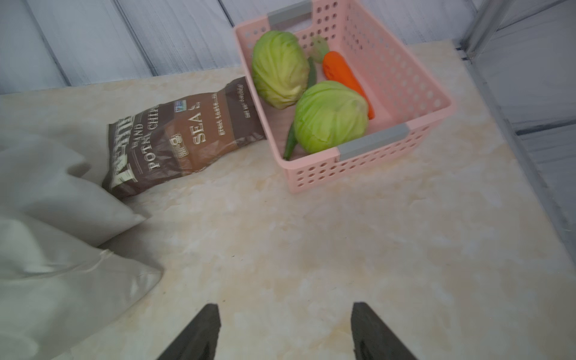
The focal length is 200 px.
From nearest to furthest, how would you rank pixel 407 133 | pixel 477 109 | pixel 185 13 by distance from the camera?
pixel 407 133 → pixel 477 109 → pixel 185 13

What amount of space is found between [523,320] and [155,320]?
39.1cm

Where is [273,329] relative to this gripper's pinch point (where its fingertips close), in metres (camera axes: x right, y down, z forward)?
(-0.013, 0.089, 0.126)

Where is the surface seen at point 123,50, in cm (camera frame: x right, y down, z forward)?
(-34.2, -27.9, 42.7)

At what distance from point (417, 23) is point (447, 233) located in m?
0.37

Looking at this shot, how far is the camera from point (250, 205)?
0.28 meters

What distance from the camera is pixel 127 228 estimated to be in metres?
0.28

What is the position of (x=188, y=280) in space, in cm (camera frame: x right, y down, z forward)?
(-12.2, 10.3, 25.4)

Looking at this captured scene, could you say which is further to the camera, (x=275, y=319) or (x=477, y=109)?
(x=477, y=109)

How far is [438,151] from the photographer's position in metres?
0.28

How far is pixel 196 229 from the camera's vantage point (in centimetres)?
28.0

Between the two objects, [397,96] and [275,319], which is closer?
[275,319]

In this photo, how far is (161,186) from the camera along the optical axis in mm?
312

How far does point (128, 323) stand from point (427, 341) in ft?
1.09

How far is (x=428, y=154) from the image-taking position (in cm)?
28.4

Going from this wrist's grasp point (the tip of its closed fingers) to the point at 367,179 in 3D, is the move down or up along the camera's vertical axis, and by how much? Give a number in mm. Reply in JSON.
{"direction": "up", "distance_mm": 67}

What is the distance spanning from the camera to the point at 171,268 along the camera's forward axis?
26.3 cm

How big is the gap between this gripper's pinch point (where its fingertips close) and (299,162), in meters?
0.14

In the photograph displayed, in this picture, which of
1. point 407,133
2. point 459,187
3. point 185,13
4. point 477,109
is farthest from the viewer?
point 185,13

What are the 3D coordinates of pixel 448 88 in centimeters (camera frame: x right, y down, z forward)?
(26.8, -15.8, 33.0)

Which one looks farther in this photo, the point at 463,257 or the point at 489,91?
the point at 489,91

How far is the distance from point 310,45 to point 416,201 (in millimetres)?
293

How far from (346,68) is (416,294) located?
306 millimetres

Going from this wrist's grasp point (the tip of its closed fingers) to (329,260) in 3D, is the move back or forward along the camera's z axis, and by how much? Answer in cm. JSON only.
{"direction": "forward", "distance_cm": 14.7}

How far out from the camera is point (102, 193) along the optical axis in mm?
263

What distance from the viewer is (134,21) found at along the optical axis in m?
0.39

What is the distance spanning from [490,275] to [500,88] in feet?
0.94
